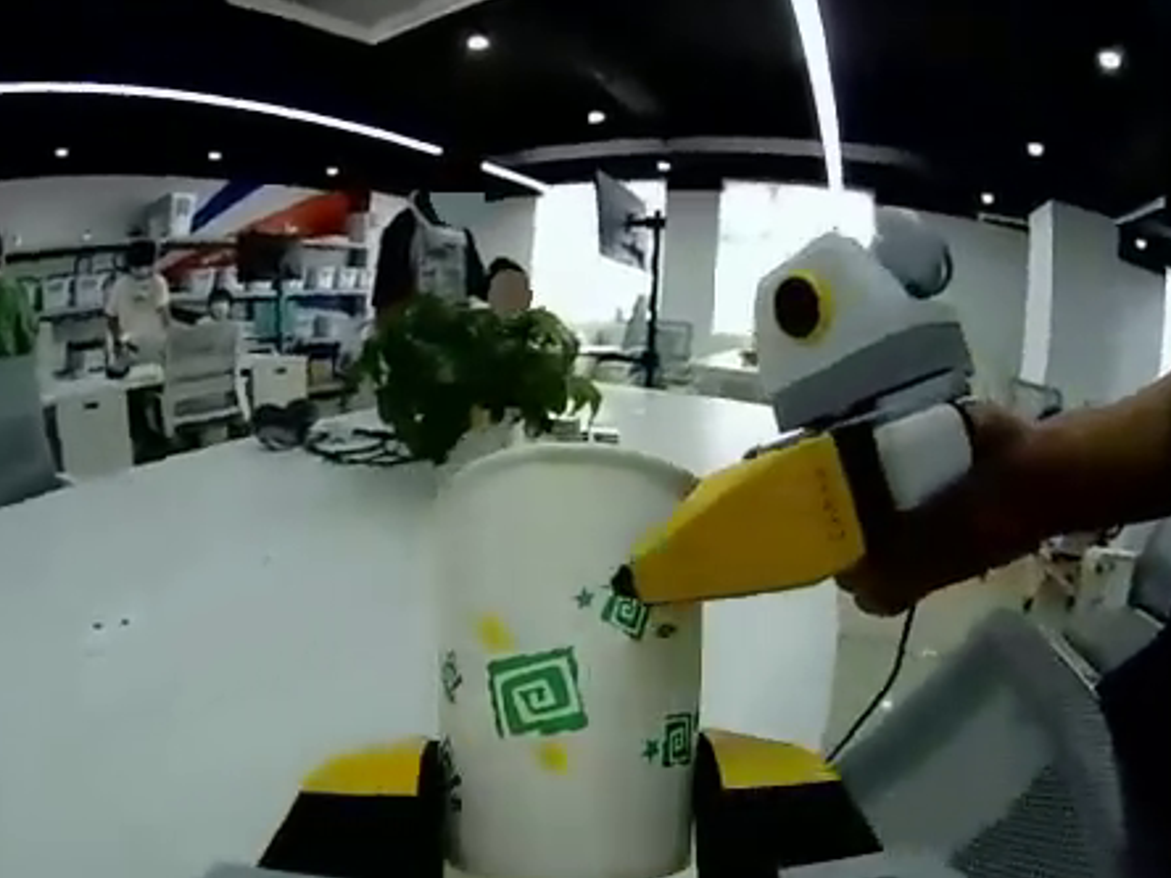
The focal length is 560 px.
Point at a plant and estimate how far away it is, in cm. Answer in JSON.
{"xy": [449, 362], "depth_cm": 74.7}
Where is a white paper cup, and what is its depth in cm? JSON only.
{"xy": [565, 678], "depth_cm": 9.0}
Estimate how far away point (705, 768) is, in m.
0.094
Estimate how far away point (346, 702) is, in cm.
37.8
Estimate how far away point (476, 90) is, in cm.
376.3
